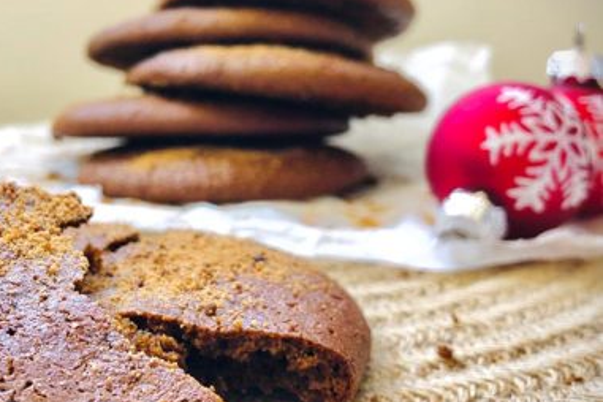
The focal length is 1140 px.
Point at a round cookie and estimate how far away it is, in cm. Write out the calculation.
Pixel: (231, 310)
Edges: (73, 235), (364, 367)
Size in pixels = sqrt((364 - 73)^2 + (367 - 235)^2) = 320 px
Physical size: about 6.1 cm
Distance = focal length * physical size / size in pixels = 1140 * 6.1 / 320 = 21.7 cm
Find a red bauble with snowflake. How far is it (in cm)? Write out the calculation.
Pixel: (515, 154)
Edges: (439, 122), (589, 187)
Size in pixels = sqrt((589 - 439)^2 + (187 - 122)^2) = 163 px
Physical size: about 4.1 cm
Distance = focal length * physical size / size in pixels = 1140 * 4.1 / 163 = 28.7 cm
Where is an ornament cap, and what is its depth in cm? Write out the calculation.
Pixel: (470, 217)
Edges: (439, 212), (505, 222)
Size in pixels = sqrt((505 - 439)^2 + (222 - 212)^2) = 67 px
Physical size: about 1.7 cm
Distance = focal length * physical size / size in pixels = 1140 * 1.7 / 67 = 28.9 cm
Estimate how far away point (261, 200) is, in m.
0.305
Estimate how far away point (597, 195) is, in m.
0.302
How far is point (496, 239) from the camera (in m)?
0.284
